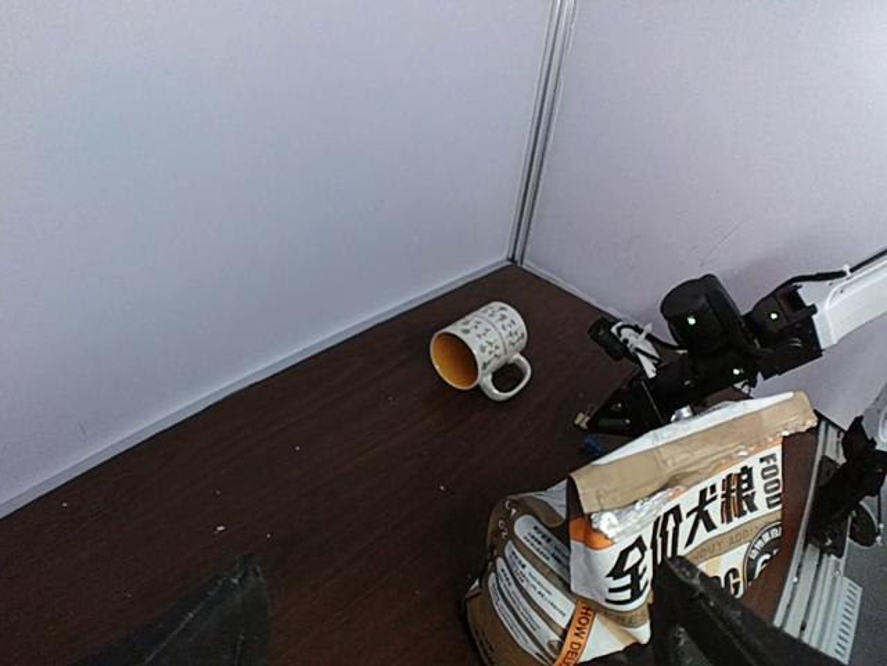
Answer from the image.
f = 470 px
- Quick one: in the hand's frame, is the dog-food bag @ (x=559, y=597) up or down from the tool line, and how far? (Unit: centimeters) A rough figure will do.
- Go 17 cm down.
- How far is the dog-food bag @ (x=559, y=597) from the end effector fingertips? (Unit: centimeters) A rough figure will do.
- I'd put it at 21 cm.
